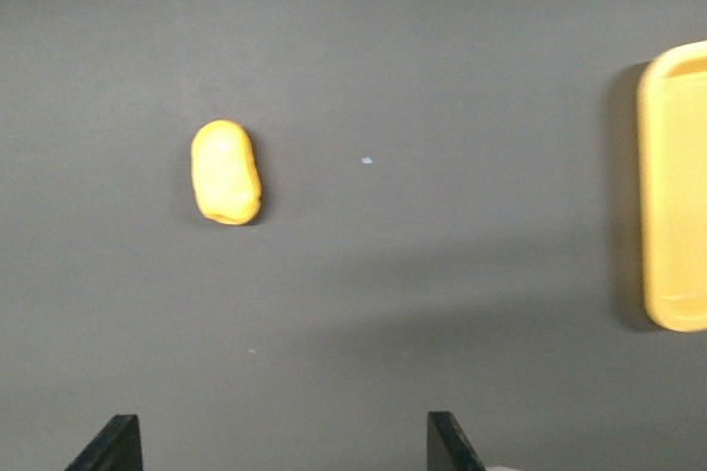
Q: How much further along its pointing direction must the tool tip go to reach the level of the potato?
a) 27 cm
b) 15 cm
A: a)
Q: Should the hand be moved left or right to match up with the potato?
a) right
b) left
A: b)
